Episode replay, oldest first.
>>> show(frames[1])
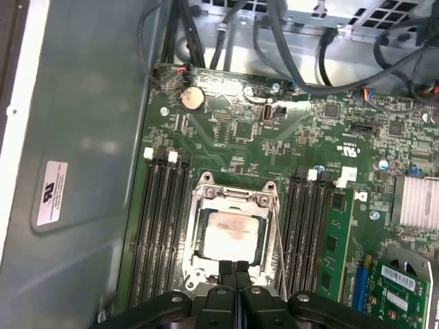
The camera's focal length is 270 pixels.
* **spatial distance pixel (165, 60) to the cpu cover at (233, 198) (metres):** 0.147
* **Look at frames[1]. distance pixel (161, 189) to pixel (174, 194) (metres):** 0.013
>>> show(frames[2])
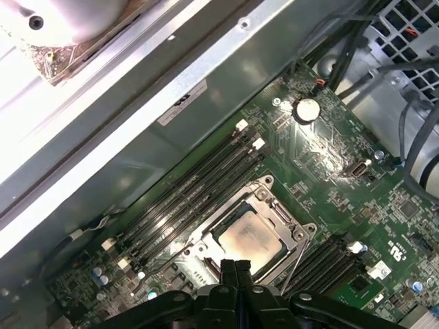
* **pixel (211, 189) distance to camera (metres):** 0.236
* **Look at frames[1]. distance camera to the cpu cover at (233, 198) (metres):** 0.231
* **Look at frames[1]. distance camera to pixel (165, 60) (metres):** 0.259
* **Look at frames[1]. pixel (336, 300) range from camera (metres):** 0.200
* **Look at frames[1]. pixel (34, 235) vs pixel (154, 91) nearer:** pixel (34, 235)
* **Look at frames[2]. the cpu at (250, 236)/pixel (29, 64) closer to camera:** cpu at (250, 236)
